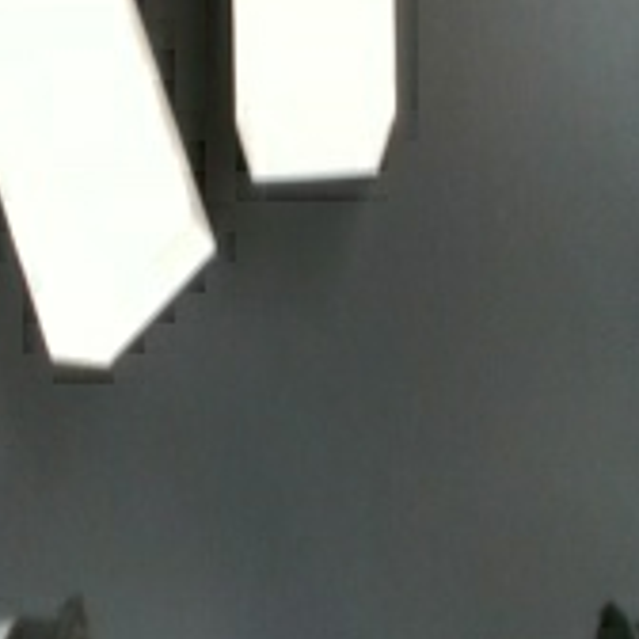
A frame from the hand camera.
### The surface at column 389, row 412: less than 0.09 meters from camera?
nope

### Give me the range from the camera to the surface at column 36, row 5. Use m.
0.115 meters

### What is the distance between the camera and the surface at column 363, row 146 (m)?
0.118 meters

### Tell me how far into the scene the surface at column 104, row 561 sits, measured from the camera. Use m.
0.143 meters

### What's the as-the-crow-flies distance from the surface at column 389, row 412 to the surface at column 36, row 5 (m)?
0.090 meters

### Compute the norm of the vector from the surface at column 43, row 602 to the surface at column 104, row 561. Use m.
0.016 meters

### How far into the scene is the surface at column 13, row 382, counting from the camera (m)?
0.144 meters

